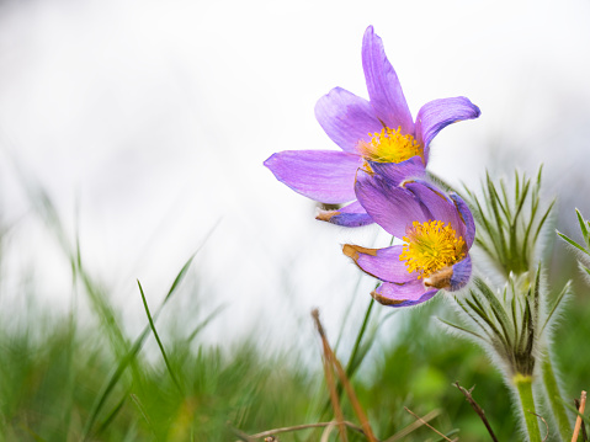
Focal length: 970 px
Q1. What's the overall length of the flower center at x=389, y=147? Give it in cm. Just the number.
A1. 2.0

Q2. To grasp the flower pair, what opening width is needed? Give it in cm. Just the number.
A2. 5.7

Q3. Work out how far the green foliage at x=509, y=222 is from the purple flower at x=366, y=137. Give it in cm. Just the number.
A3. 5.3

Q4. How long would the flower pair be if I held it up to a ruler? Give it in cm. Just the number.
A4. 8.1

